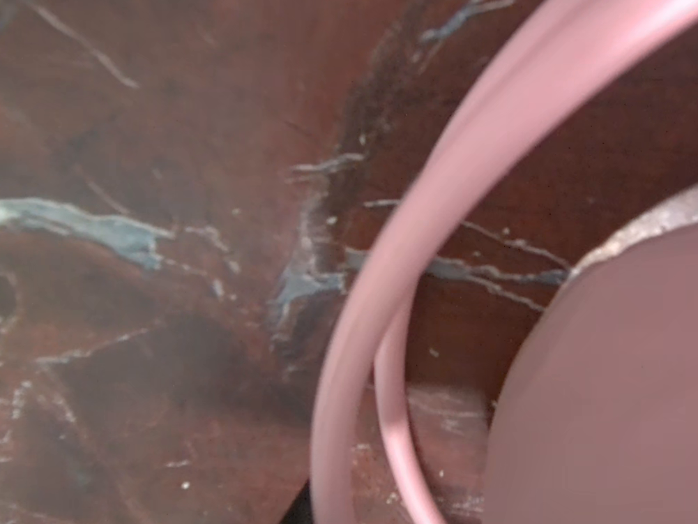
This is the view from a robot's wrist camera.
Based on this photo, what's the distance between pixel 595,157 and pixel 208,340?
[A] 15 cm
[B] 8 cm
B
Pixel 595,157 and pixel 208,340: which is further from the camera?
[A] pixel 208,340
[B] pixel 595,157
A
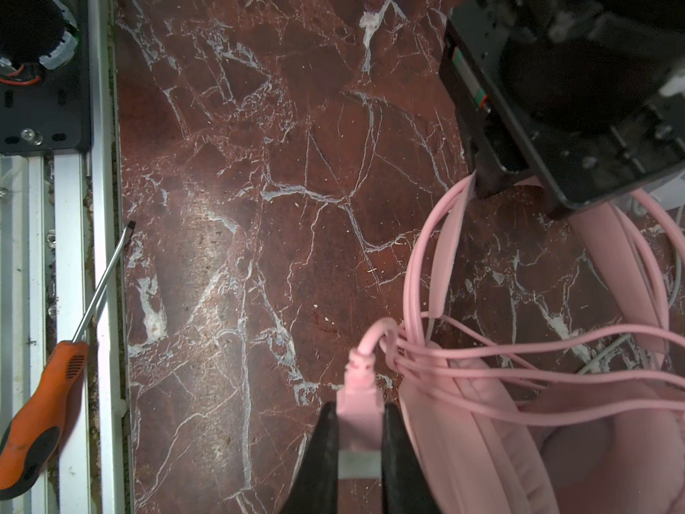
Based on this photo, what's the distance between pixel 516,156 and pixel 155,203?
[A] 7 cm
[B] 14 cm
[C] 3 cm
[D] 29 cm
D
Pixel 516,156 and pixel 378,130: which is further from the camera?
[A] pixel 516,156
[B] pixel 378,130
B
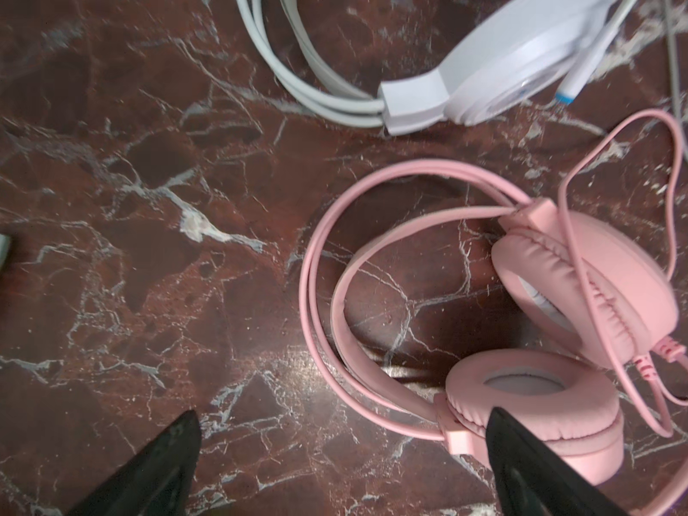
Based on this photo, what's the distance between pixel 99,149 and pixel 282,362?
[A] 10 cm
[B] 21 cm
B
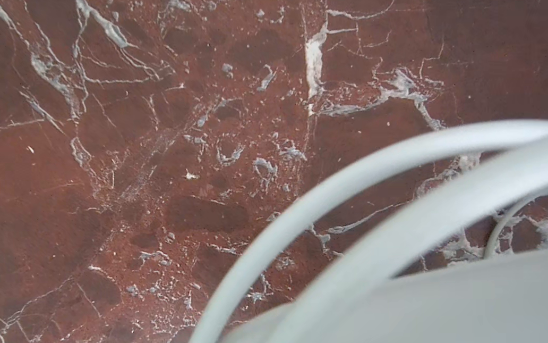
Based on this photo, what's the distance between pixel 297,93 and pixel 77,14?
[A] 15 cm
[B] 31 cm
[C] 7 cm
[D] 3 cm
A
